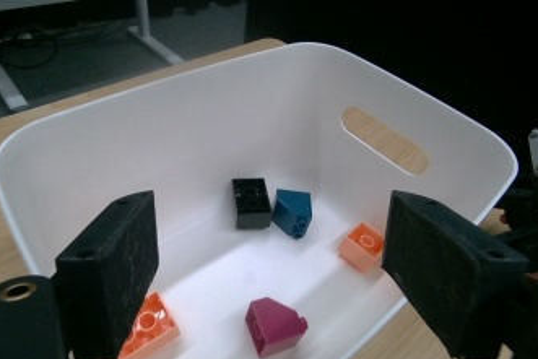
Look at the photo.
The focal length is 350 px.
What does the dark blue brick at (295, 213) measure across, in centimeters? ~3.5 centimeters
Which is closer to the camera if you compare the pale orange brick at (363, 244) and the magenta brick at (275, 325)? The magenta brick
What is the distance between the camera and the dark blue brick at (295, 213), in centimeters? ~30.8 centimeters
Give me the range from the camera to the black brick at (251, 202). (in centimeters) ~32.3 centimeters
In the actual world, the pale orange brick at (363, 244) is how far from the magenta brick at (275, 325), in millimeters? ~116 millimeters
